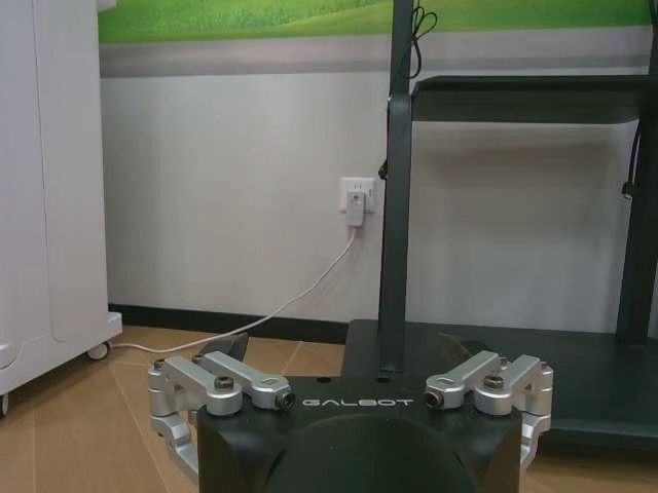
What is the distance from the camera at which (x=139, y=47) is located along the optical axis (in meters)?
1.05

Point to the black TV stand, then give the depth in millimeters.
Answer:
[396, 206], 724 millimeters

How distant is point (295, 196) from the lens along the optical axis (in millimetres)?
1046

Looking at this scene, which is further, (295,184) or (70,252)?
(295,184)

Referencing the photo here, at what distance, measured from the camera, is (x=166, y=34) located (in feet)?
3.41

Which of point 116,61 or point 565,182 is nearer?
point 565,182

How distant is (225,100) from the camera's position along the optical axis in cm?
103.9

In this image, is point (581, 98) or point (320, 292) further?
point (320, 292)

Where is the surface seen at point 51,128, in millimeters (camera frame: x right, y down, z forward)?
(-483, -218, 708)

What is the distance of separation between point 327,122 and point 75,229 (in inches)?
24.06

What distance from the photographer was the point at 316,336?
107.9 centimetres

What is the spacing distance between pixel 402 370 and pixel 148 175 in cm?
84.6

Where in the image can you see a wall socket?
(357, 184)

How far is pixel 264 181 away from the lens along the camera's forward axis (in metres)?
1.05

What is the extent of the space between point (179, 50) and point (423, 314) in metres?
0.93

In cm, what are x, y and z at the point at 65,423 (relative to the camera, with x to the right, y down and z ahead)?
(-43.5, 29.0, 67.2)

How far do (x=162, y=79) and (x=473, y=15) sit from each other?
0.79 metres

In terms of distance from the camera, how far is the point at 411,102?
0.74 metres

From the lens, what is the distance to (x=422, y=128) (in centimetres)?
97.6
